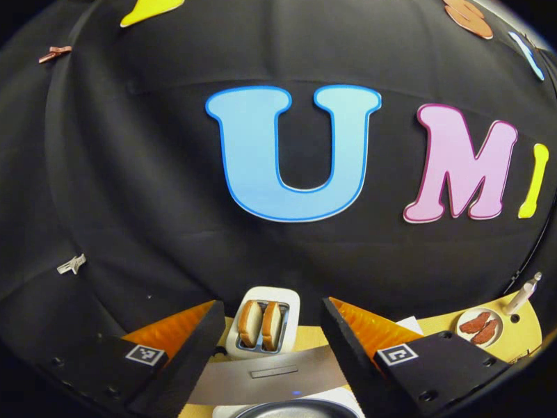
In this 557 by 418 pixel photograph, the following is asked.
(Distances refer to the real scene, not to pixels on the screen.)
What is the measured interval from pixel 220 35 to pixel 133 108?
0.257m

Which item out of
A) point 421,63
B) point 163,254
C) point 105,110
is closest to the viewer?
point 421,63

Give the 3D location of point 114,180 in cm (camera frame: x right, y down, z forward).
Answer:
(-39.7, -7.5, 42.8)

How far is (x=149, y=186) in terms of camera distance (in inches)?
17.32

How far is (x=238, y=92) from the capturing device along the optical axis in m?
0.352

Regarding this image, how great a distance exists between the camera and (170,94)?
35.7 centimetres

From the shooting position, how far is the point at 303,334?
20.88 inches

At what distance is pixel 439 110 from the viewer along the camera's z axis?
1.042 ft

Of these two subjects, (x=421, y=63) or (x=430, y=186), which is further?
(x=430, y=186)

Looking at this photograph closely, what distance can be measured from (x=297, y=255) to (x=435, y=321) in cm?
52.1

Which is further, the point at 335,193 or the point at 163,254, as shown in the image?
the point at 163,254

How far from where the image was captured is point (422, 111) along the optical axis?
32.8cm

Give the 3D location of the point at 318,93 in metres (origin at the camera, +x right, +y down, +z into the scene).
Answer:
(0.075, -0.232, 0.343)

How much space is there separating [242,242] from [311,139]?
0.294m

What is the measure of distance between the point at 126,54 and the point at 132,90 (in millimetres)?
125

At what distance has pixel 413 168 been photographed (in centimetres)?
39.0

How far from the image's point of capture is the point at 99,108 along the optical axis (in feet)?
1.128

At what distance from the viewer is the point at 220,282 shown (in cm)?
54.8

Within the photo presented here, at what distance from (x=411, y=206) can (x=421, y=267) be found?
0.211 m

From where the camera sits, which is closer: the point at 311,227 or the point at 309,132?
the point at 309,132

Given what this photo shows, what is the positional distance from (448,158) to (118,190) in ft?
2.500

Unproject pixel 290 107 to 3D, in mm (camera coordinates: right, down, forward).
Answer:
(23, -206, 361)

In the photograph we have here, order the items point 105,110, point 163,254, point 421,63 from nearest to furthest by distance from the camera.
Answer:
point 421,63, point 105,110, point 163,254
